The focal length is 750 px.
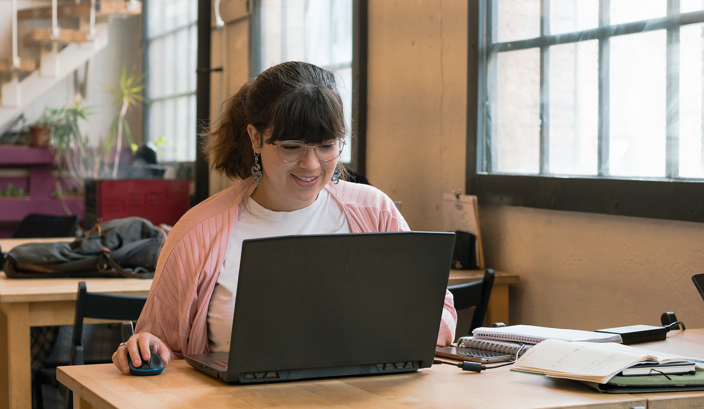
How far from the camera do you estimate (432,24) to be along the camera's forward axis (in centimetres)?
313

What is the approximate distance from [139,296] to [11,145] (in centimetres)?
575

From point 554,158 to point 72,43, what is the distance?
20.5ft

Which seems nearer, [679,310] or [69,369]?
[69,369]

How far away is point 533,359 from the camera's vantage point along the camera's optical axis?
4.37 feet

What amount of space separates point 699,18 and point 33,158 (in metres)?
6.54

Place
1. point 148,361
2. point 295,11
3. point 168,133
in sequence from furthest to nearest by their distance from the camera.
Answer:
point 168,133 → point 295,11 → point 148,361

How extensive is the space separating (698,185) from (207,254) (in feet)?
4.17

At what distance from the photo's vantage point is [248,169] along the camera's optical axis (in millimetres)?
1830

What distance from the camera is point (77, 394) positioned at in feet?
4.33

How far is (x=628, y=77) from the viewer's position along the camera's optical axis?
222cm

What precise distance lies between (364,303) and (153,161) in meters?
5.33

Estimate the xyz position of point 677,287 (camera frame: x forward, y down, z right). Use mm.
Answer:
(2070, 230, 901)

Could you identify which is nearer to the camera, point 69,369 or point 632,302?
point 69,369

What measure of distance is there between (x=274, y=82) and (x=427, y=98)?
5.18ft

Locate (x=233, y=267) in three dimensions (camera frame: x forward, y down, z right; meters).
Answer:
(1.68, 0.14, -0.27)

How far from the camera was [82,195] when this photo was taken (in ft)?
24.3

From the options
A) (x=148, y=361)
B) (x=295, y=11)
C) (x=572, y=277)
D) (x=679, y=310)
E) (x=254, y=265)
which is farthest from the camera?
(x=295, y=11)

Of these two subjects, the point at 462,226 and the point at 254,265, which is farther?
the point at 462,226

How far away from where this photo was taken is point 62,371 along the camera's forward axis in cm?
140

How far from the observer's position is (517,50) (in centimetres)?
271

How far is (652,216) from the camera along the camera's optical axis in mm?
2104

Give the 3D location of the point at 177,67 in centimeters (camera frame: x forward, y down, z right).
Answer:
(708, -129, -166)
